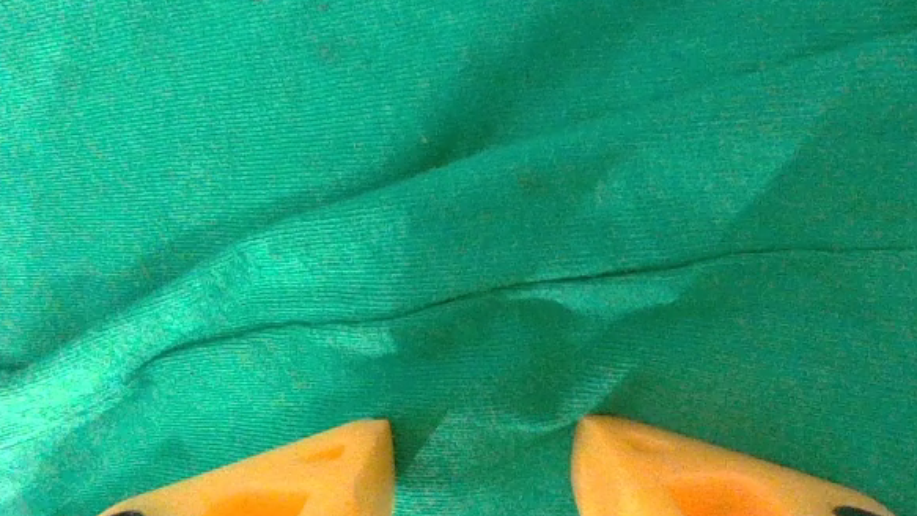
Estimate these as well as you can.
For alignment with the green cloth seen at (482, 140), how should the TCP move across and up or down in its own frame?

1 millimetre left and 44 millimetres up

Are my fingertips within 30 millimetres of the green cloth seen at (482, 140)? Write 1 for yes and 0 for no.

0

